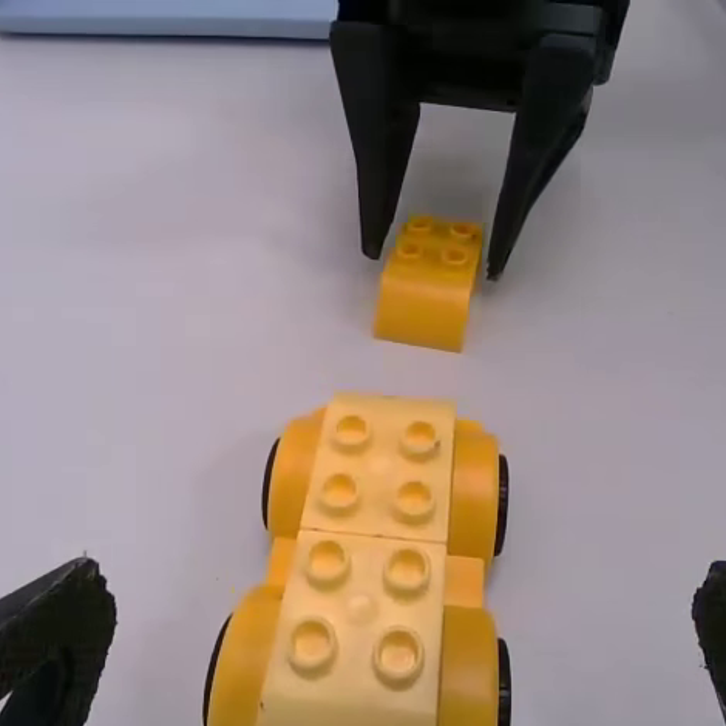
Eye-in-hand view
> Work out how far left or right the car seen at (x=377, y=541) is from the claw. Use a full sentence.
The TCP must translate sideways to align with the car seen at (x=377, y=541), by 0.4cm to the left.
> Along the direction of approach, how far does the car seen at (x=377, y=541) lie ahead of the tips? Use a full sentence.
Along the tool axis, the car seen at (x=377, y=541) sits beyond the tool tip by 2.8cm.
